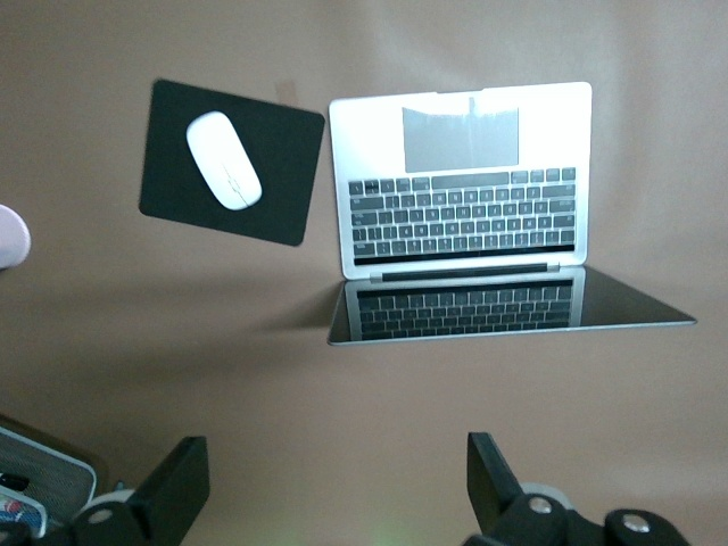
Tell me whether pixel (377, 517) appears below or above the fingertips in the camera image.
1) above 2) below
2
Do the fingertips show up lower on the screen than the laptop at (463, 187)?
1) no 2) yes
2
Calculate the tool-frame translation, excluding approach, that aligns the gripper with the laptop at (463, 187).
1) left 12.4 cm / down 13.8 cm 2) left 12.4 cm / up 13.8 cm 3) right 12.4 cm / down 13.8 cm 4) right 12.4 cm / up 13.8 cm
4
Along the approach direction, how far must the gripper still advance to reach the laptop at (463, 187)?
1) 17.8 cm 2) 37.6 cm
2
